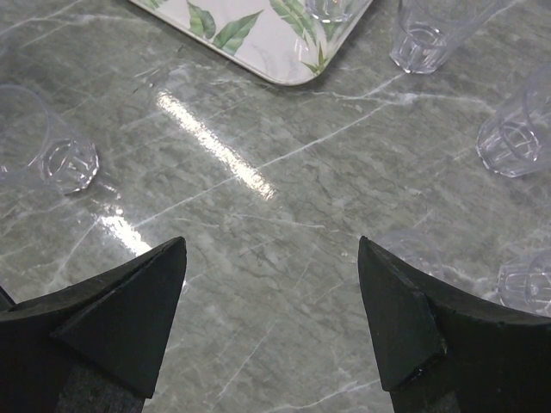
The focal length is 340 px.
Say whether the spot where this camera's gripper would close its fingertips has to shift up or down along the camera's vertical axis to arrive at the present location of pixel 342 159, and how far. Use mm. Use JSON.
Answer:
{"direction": "up", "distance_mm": 65}

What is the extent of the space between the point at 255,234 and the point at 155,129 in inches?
6.24

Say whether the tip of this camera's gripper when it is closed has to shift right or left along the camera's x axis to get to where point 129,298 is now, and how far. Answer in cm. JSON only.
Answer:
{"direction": "left", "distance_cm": 3.8}

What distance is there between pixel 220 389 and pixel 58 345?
287 millimetres

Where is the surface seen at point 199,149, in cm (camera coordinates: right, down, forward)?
(-8.8, -5.9, 35.9)

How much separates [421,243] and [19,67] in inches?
19.06

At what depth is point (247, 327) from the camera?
1.063 ft

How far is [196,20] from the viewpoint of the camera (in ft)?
1.256

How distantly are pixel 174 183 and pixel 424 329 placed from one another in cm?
31.6

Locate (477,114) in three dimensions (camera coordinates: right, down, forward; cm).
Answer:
(20.9, -9.6, 35.9)

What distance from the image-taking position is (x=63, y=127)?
1.175 ft

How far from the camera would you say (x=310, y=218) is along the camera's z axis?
342 mm

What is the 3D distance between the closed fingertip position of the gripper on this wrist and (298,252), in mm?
190

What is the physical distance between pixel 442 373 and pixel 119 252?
33.6 cm

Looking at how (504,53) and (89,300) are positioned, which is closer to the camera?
(89,300)

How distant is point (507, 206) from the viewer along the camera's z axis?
0.339 metres

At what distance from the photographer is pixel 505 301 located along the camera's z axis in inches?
12.62

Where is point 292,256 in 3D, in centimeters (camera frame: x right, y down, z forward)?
(1.0, 5.2, 33.5)

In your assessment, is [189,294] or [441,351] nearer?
[441,351]

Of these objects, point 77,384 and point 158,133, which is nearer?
point 77,384

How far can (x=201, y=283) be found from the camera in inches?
13.10

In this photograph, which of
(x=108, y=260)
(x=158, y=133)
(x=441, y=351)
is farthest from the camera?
(x=158, y=133)

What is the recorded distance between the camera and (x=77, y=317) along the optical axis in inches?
2.84

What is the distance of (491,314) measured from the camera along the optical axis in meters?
0.068

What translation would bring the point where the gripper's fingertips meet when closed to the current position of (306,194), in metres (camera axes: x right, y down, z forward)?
(0.030, -0.028, 0.198)

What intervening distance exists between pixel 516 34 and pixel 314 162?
273 millimetres

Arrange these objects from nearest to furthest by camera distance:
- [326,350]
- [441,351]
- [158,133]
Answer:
[441,351] → [326,350] → [158,133]
